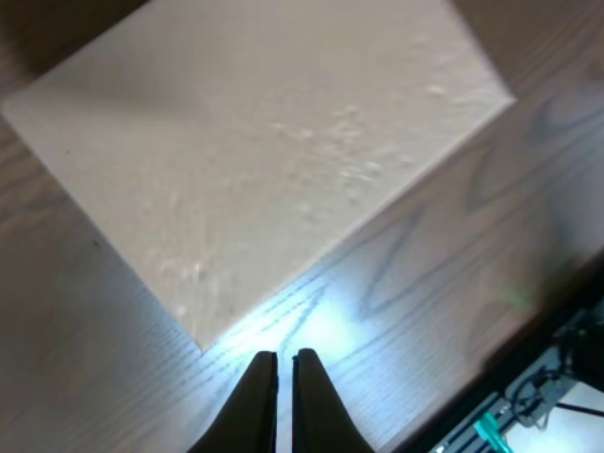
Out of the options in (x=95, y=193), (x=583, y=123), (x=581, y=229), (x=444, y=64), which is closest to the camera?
(x=95, y=193)

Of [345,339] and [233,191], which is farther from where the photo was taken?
[345,339]

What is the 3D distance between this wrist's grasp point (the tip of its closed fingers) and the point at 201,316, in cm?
10.0

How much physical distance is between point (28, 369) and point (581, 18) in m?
0.541

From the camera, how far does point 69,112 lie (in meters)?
0.171

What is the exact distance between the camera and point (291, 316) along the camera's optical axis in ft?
1.127

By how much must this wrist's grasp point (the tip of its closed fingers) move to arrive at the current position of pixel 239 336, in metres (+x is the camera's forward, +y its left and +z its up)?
(0.237, 0.046, -0.056)

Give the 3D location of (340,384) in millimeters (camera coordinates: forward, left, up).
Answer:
(375, -35, -145)

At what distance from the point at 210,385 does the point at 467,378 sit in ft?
0.862

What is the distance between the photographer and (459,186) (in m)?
0.371

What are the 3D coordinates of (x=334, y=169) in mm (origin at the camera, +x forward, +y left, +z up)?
(195, -15, 27)

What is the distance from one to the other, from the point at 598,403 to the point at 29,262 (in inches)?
23.40

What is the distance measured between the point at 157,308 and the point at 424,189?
0.242m

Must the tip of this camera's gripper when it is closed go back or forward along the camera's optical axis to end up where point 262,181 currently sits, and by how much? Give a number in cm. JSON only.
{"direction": "forward", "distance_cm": 9.5}

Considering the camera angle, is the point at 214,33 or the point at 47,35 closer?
the point at 214,33

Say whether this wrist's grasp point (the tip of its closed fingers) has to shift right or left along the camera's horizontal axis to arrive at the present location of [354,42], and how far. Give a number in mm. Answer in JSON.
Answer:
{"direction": "right", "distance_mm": 30}

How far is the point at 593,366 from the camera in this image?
1.300ft

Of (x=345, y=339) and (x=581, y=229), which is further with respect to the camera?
(x=581, y=229)

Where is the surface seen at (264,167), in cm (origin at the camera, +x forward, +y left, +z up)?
(19.0, 1.8, 2.7)

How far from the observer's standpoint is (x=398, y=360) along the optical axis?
0.391 m

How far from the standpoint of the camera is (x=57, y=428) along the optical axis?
0.297 m

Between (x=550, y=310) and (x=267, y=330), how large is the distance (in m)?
0.311

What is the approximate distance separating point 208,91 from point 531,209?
34.6cm

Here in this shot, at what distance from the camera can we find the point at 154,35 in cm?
17.6

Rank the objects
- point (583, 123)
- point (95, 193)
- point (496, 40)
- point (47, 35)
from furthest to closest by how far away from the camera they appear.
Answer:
point (583, 123), point (496, 40), point (47, 35), point (95, 193)

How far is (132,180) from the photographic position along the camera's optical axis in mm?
181

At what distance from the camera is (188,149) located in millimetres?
185
